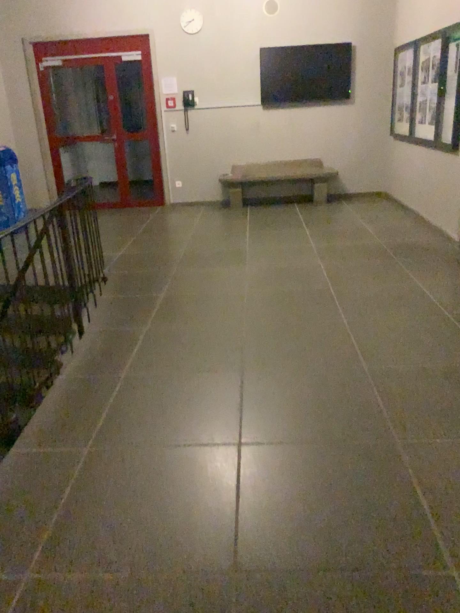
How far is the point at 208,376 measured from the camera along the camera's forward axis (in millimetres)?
2850

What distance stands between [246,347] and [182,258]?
2011 millimetres

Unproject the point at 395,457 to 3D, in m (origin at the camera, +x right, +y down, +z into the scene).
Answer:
(0.69, 0.65, 2.11)

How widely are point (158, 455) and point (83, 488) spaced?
1.09ft

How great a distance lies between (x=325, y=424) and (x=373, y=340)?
979 mm

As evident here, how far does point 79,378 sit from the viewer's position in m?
2.90

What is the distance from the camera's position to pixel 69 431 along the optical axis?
96.0 inches

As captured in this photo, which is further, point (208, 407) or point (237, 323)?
point (237, 323)

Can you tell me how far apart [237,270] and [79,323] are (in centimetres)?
166

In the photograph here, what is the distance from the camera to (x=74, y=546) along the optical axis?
178cm

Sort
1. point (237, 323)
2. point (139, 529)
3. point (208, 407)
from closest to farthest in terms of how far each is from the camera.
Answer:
point (139, 529), point (208, 407), point (237, 323)

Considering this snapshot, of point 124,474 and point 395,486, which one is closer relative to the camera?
point 395,486

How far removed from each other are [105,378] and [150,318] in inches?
33.5

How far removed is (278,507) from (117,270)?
10.7 ft

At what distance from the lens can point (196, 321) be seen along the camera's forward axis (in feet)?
11.7

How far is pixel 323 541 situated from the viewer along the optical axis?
68.4 inches

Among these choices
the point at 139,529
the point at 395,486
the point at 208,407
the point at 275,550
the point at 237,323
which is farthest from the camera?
the point at 237,323

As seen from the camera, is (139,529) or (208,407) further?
(208,407)

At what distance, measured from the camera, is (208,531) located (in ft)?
5.92

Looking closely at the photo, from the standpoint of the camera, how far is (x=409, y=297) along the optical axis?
3803 millimetres

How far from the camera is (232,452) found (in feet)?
7.23

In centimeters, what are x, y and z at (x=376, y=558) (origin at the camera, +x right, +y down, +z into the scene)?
(48, 84, 166)

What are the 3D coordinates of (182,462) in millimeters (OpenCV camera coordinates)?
(-199, 689, 2168)
